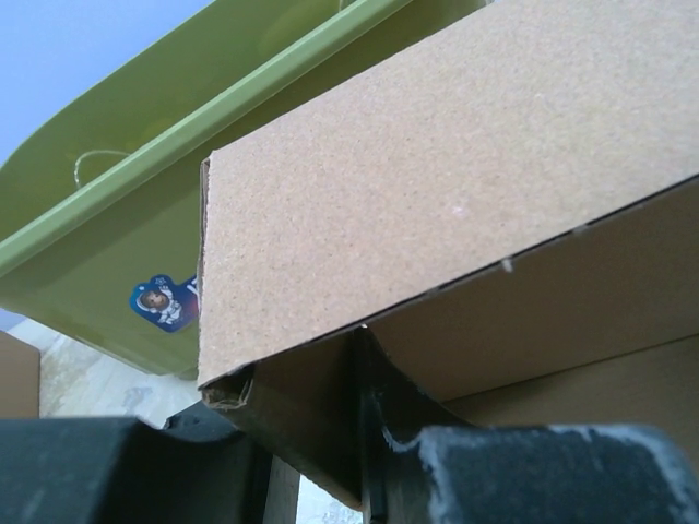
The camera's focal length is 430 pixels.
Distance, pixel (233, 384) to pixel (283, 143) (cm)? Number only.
5.8
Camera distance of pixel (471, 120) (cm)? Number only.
8.2
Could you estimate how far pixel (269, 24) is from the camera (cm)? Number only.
40.8
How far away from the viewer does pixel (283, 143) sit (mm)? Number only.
101
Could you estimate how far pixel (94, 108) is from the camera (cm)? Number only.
40.5
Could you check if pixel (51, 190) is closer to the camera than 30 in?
Yep
